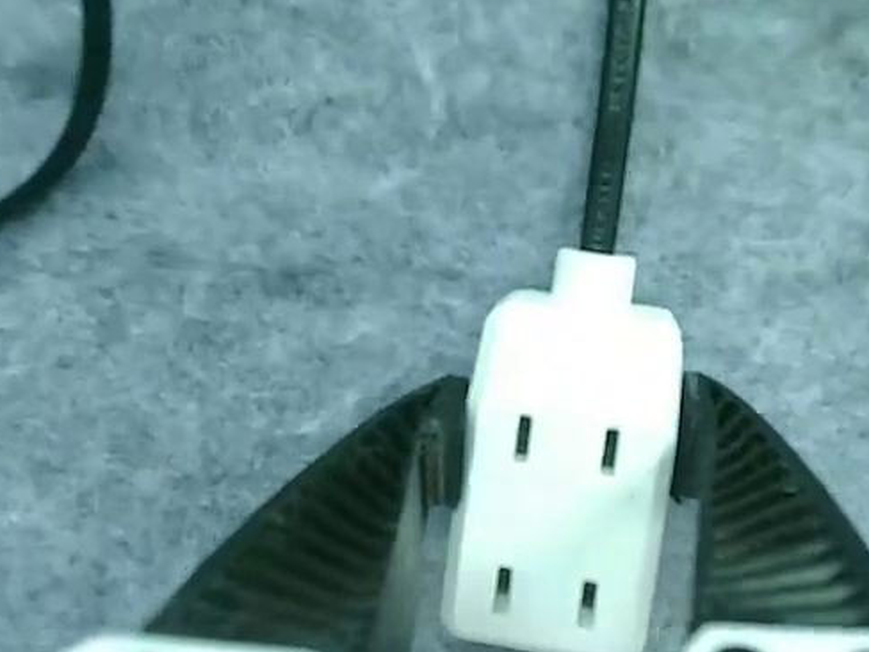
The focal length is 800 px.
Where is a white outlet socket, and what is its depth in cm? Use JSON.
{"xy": [563, 544], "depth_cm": 11.7}
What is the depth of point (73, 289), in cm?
13.2
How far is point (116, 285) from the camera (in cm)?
13.2
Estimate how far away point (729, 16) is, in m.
0.118
